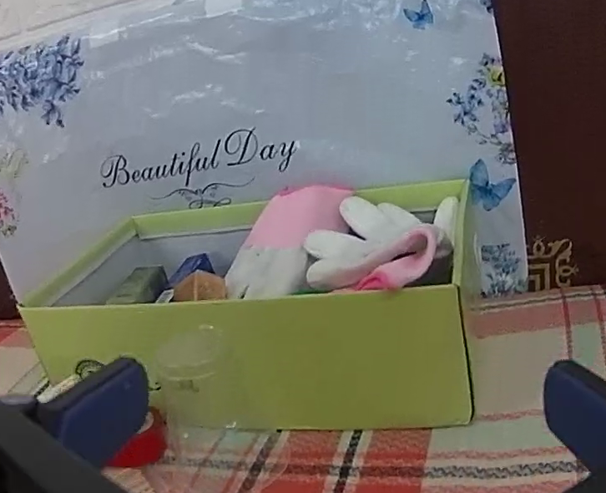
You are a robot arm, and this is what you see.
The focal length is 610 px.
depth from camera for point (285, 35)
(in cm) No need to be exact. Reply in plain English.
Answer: Looking through the camera, point (285, 35) is about 42 centimetres away.
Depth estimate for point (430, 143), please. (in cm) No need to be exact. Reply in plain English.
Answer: The depth of point (430, 143) is 42 centimetres.
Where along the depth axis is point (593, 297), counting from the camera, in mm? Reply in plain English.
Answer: The range from the camera to point (593, 297) is 401 millimetres.
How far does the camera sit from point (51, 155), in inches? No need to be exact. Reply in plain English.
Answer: From the lens, point (51, 155) is about 20 inches away.
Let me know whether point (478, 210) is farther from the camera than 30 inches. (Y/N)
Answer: N.
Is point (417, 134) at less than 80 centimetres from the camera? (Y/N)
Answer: Y.
